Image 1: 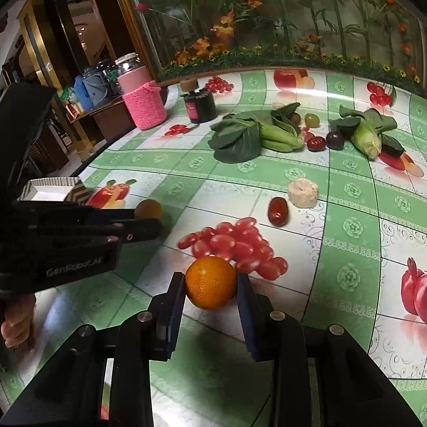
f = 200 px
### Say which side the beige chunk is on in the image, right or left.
Right

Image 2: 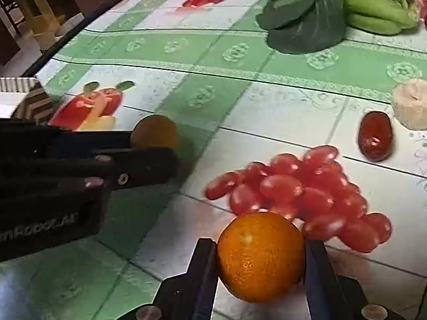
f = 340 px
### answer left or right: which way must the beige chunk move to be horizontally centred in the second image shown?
Left

